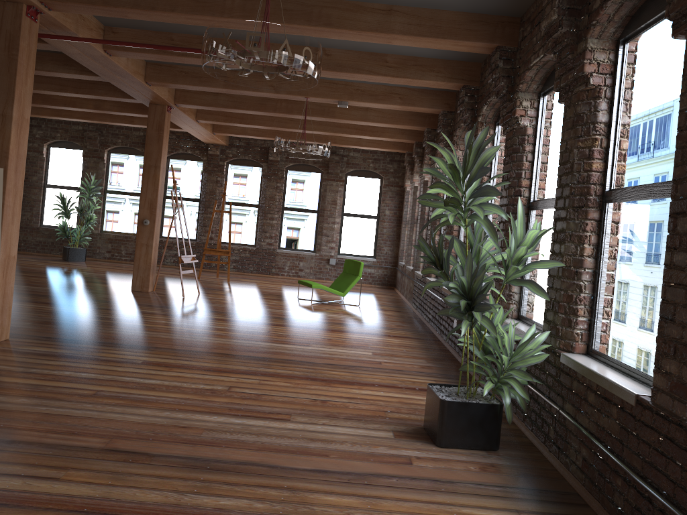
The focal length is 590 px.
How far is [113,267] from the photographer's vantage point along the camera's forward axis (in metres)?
13.1

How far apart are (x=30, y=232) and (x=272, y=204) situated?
5.96 meters

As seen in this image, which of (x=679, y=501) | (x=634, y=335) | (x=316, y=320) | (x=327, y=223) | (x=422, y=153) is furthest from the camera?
(x=327, y=223)

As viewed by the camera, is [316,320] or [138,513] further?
[316,320]

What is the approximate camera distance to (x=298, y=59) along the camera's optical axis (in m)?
3.72

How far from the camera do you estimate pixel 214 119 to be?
1119 centimetres

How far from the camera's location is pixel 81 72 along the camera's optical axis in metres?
8.25

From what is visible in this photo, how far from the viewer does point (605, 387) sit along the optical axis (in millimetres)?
3138

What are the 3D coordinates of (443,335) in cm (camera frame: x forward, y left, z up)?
(778, -130, -138)

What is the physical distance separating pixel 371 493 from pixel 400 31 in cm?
391

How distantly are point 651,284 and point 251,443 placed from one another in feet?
7.98

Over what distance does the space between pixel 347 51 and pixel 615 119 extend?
3.75 meters

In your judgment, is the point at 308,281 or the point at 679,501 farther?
the point at 308,281

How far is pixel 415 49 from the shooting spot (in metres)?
6.58

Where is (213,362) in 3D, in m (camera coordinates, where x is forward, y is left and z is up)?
(5.47, 1.20, -1.22)

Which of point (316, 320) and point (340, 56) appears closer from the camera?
point (340, 56)

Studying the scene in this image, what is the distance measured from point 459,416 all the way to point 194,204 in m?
11.9

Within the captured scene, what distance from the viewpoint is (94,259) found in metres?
14.5

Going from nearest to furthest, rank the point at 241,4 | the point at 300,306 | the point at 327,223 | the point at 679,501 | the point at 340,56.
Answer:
the point at 679,501 → the point at 241,4 → the point at 340,56 → the point at 300,306 → the point at 327,223

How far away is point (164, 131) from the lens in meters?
9.73

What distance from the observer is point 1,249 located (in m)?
5.34

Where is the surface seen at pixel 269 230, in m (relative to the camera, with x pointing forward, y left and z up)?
(14.58, 1.82, -0.01)

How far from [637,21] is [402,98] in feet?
16.0
